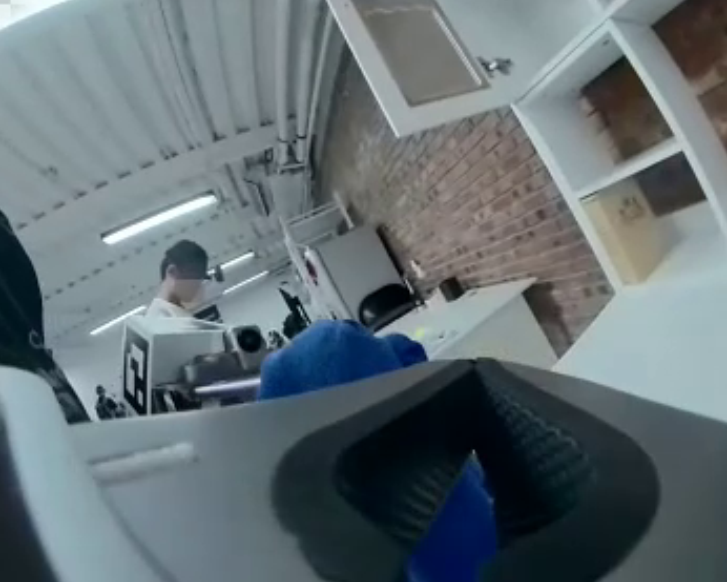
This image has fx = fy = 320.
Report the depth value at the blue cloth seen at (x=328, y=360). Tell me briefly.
The blue cloth seen at (x=328, y=360) sits 0.15 m from the camera.
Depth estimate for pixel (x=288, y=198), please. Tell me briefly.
Seen from the camera, pixel (x=288, y=198) lies at a depth of 4.25 m.
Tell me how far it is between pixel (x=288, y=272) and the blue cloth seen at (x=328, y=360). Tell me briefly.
Straight-line distance, pixel (x=288, y=272) to the blue cloth seen at (x=328, y=360): 4.44 m.
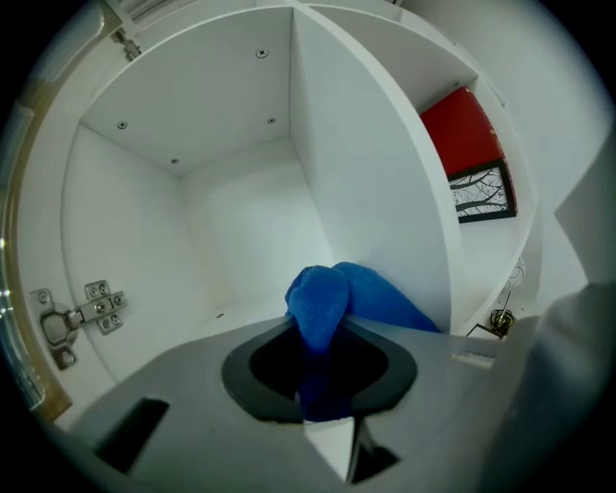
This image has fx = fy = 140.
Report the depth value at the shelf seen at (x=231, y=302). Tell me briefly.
The shelf seen at (x=231, y=302) sits 0.28 m from the camera.
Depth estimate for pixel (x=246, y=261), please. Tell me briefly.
Seen from the camera, pixel (x=246, y=261) lies at a depth of 0.28 m.
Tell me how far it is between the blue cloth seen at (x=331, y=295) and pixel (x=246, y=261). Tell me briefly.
Straight-line distance, the blue cloth seen at (x=331, y=295) to pixel (x=246, y=261): 0.24 m.
